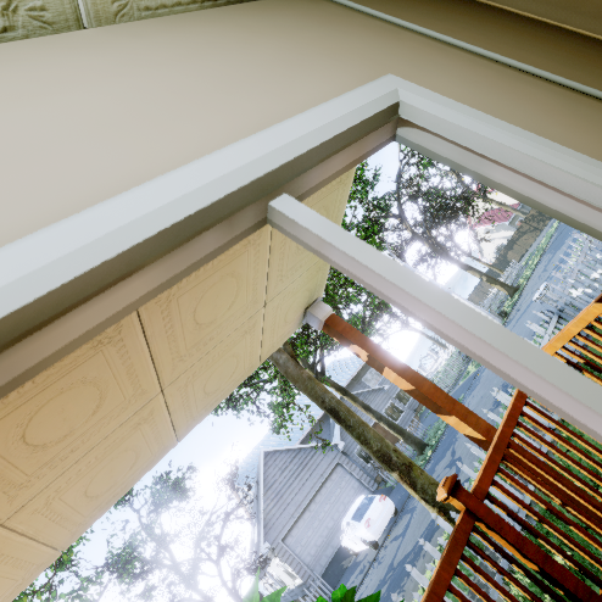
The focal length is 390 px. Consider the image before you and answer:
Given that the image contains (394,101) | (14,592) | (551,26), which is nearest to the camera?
(394,101)

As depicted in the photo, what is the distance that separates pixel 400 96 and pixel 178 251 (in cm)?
77

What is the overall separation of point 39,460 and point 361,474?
23.0 metres

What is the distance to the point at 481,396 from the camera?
15.5 metres

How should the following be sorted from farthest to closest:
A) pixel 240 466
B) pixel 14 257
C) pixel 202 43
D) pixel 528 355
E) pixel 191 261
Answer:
pixel 240 466 > pixel 202 43 > pixel 191 261 > pixel 528 355 > pixel 14 257

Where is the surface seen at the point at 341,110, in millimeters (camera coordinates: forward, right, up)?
(906, 98, 457)

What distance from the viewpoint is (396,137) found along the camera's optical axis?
1052mm

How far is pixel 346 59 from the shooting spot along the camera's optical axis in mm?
1154

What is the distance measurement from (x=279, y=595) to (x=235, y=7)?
4.29m

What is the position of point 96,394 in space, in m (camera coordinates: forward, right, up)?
(2.08, -1.07, -0.48)

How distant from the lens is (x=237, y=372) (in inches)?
140

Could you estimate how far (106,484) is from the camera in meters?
2.78

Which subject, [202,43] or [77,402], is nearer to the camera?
[202,43]

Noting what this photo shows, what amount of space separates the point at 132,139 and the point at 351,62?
75 cm

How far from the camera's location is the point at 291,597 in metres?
25.5

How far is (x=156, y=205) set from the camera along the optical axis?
61cm

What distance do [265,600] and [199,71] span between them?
4.12m

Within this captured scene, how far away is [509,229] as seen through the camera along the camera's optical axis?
1860 inches

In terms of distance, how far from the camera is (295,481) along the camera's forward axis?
22.0 meters

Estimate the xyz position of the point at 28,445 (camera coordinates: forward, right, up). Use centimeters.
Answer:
(190, -129, -68)

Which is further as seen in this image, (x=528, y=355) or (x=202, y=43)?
(x=202, y=43)

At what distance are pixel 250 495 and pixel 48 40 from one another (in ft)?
113
